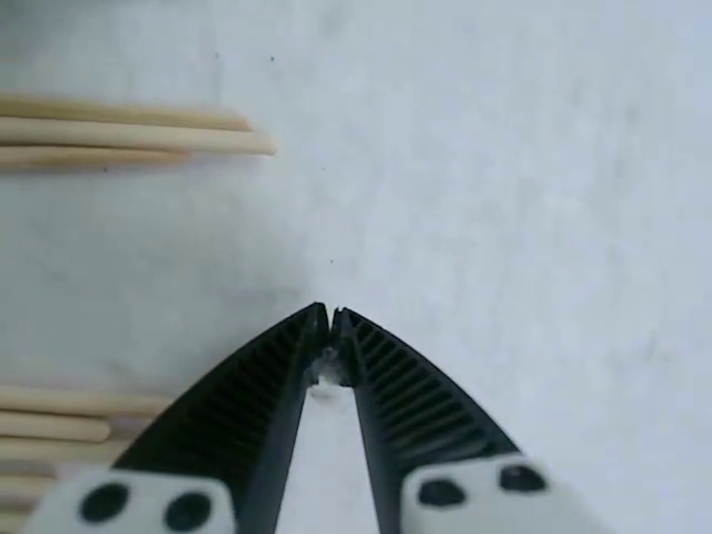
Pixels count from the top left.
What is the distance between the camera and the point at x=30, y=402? 0.152 meters
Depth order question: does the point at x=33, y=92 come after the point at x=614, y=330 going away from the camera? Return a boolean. false
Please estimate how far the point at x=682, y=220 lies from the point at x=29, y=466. 0.242 meters
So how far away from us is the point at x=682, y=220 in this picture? 0.196 meters
